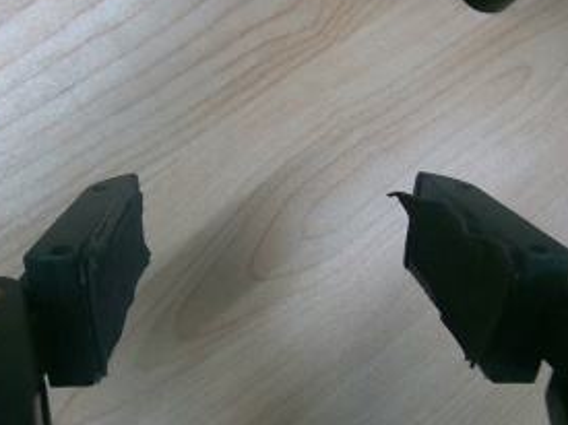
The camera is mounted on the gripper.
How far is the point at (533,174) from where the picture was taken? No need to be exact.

It's roughly 17 centimetres from the lens.

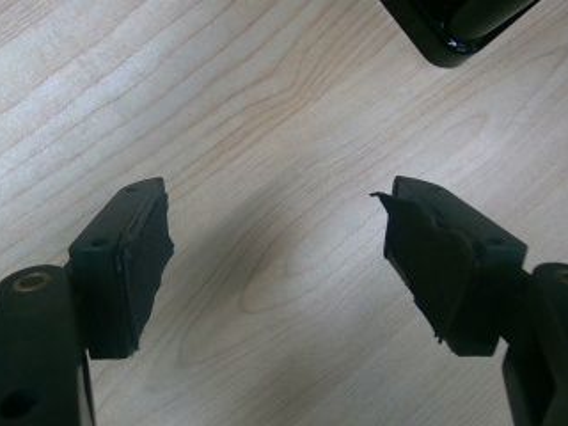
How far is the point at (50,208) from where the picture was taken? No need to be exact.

It's roughly 13 centimetres from the lens.

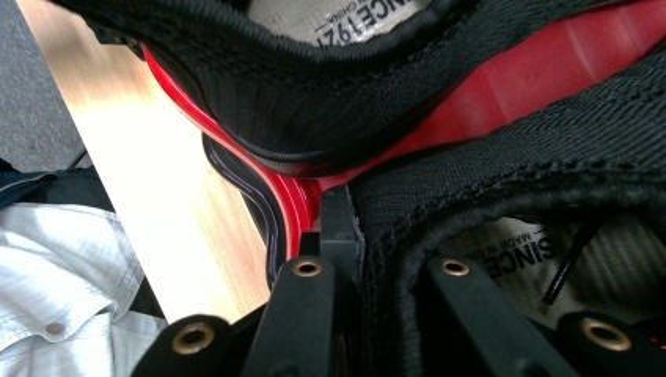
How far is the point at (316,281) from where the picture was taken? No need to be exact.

It's roughly 7 centimetres from the lens.

